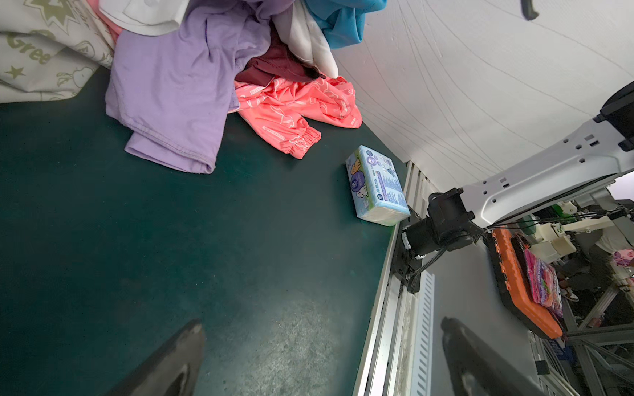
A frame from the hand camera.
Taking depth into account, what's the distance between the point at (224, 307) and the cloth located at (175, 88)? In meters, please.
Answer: ~0.25m
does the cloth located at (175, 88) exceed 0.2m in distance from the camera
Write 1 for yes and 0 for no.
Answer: 1
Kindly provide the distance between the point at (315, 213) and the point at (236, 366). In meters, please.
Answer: That's roughly 0.23m.
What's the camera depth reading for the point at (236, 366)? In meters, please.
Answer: About 0.25m.
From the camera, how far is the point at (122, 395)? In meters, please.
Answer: 0.06m, roughly.
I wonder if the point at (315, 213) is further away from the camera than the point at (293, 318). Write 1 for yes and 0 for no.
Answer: 1
